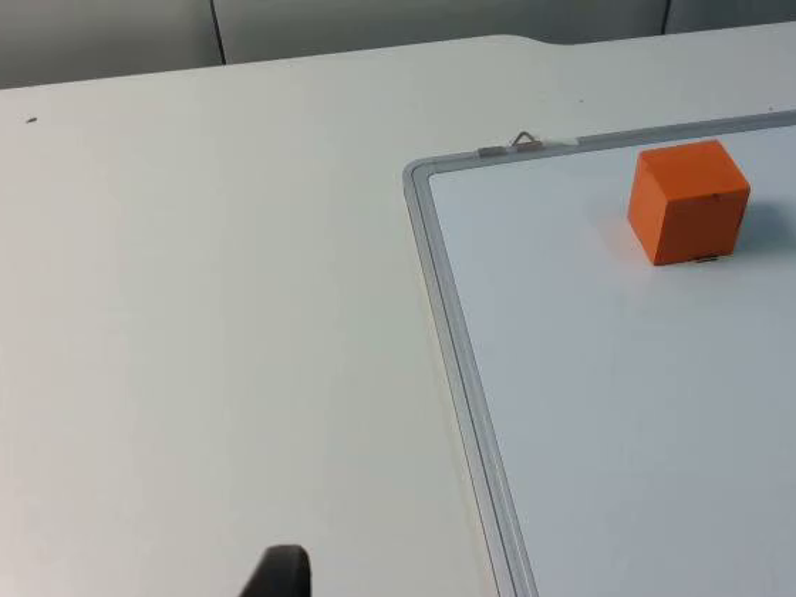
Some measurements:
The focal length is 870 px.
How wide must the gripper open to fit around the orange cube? About 7.3 centimeters
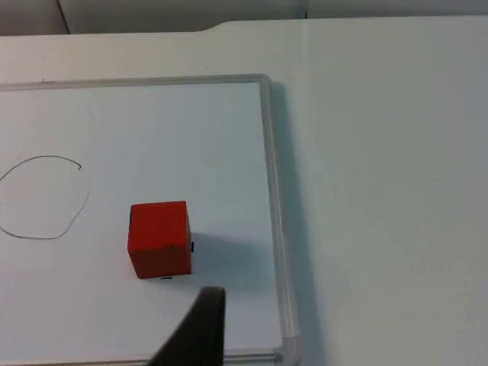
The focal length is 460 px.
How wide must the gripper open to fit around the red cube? About 5.2 centimeters
